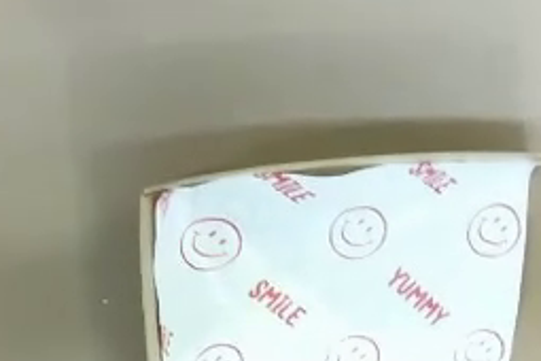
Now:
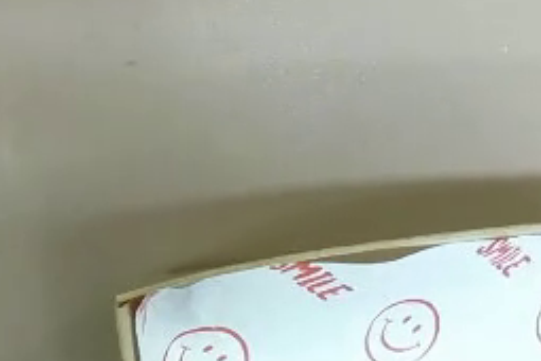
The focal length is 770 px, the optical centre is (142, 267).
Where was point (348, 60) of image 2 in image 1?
[326, 33]
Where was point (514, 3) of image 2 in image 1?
out of view
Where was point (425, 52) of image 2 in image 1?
[383, 25]
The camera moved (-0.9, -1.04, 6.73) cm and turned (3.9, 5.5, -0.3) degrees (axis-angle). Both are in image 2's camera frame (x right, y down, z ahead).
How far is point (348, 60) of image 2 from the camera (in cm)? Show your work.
Match in image 1: (326, 33)
Lens distortion: too large to triangulate
Depth ≈ 14.3 cm
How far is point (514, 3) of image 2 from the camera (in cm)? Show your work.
Match in image 1: out of view, so can't triangulate
Depth ≈ 14.1 cm
